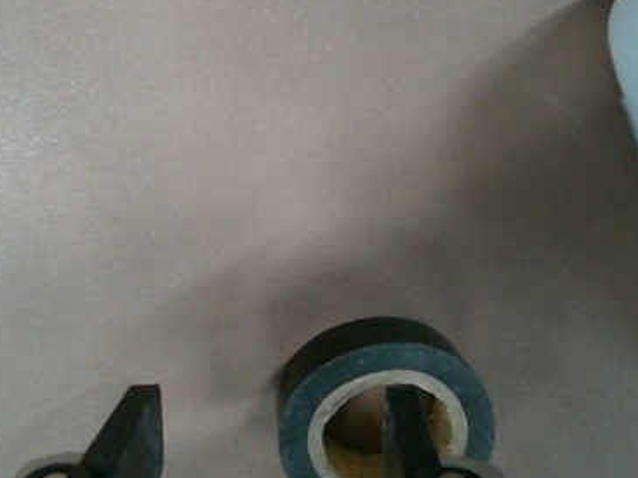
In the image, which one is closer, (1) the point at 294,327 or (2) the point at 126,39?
(2) the point at 126,39

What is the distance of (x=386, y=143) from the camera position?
169 mm

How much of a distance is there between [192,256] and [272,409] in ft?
0.154

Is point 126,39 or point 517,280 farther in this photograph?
point 517,280

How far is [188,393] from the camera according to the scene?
180 mm

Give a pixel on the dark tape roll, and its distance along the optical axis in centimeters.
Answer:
(325,381), 16.3 centimeters

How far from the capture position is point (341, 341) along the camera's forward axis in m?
0.169

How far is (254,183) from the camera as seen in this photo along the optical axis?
16.8 centimetres

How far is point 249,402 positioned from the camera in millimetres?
182

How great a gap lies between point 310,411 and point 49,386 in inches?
2.71

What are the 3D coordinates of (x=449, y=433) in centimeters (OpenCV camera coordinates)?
(3.3, 4.8, 17.2)

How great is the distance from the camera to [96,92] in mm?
160

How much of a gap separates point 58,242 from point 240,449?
0.240 feet

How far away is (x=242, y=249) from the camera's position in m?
0.172

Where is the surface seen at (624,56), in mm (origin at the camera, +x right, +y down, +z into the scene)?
(70, -42, 152)

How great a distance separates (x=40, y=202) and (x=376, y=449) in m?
0.109

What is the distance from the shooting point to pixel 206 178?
0.167 metres
